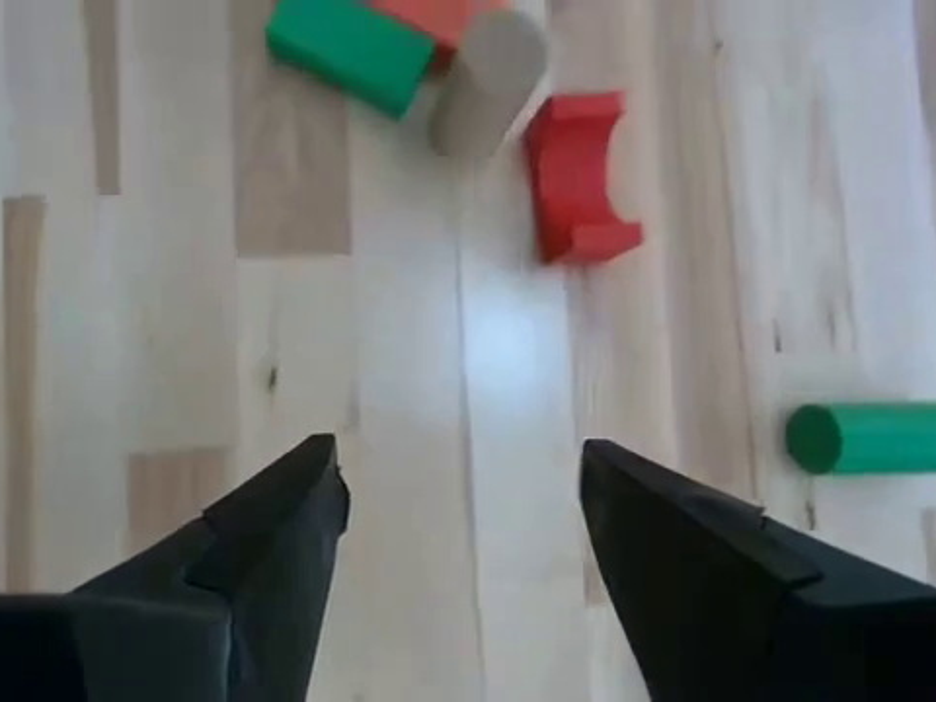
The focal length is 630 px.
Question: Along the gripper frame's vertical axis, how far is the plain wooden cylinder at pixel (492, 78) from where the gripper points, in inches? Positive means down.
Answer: -2.7

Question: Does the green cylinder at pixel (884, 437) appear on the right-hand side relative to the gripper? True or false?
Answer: True

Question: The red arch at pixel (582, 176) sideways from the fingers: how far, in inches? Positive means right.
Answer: 2.4

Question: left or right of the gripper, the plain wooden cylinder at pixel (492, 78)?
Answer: right

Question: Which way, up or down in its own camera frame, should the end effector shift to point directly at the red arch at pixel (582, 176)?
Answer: up

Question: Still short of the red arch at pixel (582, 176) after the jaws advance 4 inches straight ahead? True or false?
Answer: True

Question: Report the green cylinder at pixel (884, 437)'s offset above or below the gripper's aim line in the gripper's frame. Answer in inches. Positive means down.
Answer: 2.4

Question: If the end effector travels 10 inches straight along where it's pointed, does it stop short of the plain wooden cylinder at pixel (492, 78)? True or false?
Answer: False

